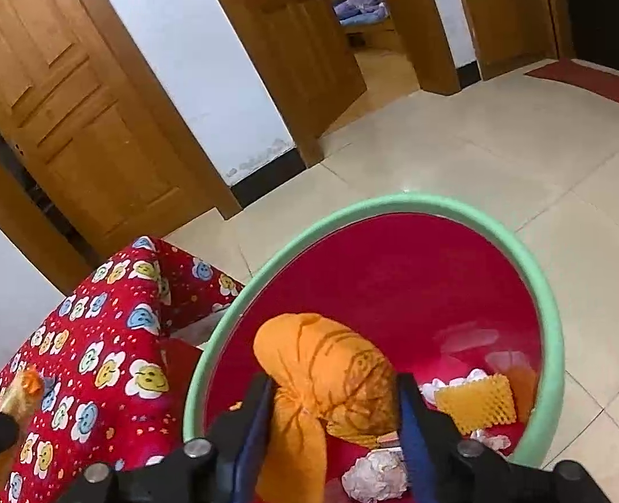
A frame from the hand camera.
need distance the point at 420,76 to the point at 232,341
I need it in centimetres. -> About 206.3 cm
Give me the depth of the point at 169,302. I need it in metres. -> About 0.431 m
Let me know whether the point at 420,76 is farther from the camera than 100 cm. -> Yes
